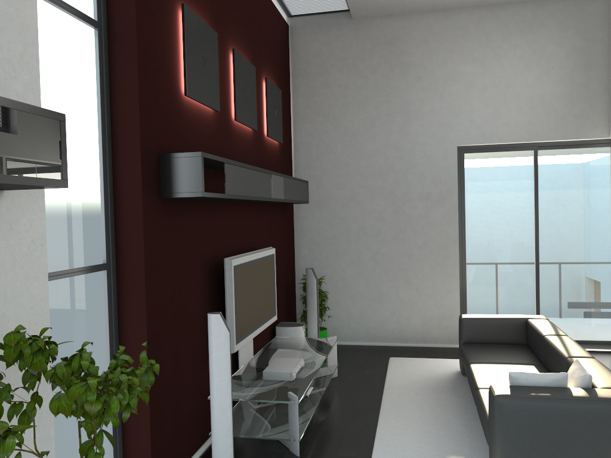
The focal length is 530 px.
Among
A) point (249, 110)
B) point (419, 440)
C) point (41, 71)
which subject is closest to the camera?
point (41, 71)

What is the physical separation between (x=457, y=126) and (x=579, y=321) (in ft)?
9.89

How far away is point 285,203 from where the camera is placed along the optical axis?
20.5ft

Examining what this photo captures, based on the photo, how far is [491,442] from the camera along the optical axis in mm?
3425

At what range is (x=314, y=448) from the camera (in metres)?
4.16

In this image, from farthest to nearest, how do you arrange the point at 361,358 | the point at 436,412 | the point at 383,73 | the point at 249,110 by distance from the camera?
1. the point at 383,73
2. the point at 361,358
3. the point at 249,110
4. the point at 436,412

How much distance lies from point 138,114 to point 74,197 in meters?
0.68

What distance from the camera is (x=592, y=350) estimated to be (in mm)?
6759

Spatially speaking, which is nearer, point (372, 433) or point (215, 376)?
point (215, 376)

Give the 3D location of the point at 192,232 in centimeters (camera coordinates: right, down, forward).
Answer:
(-88, 3, 410)

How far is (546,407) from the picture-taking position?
330 cm

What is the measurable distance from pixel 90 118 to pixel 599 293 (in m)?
6.45

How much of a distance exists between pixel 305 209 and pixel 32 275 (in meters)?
5.26

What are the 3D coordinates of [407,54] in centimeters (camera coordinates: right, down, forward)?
(137, -235, 712)

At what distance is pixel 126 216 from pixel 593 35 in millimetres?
6233

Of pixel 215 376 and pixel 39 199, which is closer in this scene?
pixel 39 199

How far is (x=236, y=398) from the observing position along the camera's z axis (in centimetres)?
412

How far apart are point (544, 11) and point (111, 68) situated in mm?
5737

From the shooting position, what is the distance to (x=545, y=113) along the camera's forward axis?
679cm

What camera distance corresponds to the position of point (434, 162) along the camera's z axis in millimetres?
7092

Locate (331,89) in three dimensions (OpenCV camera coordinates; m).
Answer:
(0.36, -1.94, 7.34)

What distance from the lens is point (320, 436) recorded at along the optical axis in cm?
439

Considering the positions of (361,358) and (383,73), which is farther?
(383,73)
